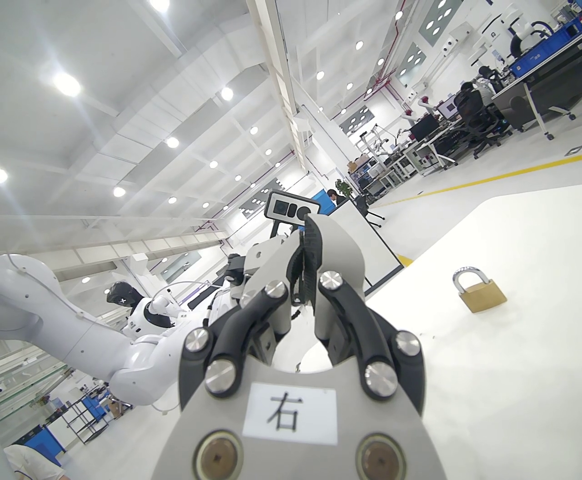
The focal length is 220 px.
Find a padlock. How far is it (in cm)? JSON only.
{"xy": [484, 295], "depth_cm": 25.6}
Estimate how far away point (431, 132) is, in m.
3.864
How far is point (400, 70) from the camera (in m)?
5.720
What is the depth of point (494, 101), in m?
2.766
